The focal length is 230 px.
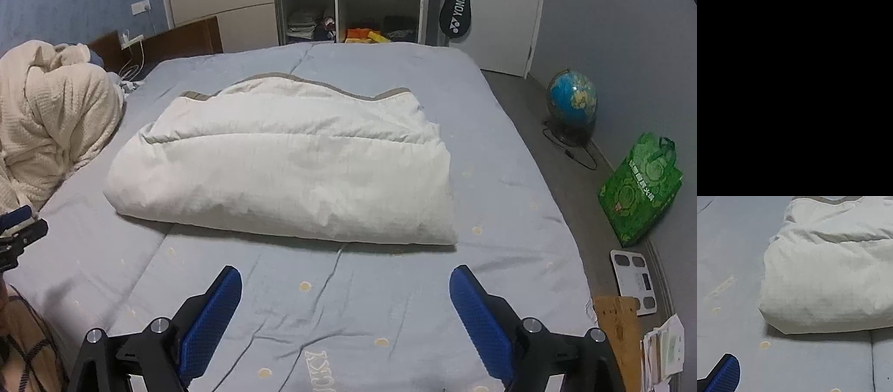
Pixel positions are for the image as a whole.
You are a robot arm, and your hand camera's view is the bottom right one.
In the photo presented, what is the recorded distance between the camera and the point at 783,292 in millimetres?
291

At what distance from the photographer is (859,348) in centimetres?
28.6

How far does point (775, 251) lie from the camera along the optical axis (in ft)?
1.066

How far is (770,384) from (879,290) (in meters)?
0.177

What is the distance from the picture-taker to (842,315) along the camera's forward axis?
0.277 meters

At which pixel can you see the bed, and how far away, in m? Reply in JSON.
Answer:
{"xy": [714, 235], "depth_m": 0.595}

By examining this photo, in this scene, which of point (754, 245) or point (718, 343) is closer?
point (718, 343)

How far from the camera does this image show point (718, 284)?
428 mm

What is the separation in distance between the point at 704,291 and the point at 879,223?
328 mm

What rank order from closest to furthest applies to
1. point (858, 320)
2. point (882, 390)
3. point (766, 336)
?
1. point (882, 390)
2. point (858, 320)
3. point (766, 336)

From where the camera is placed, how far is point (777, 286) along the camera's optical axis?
294 mm

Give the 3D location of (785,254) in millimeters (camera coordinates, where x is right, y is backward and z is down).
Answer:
(-14, -313, -54)

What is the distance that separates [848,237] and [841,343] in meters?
0.144

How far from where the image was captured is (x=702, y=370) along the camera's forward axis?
0.287 m

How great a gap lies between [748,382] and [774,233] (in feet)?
1.223

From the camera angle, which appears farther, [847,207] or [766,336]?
[847,207]

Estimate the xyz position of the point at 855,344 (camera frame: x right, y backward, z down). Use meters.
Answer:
(0.078, -0.292, 0.066)

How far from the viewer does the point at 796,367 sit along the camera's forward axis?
278 mm
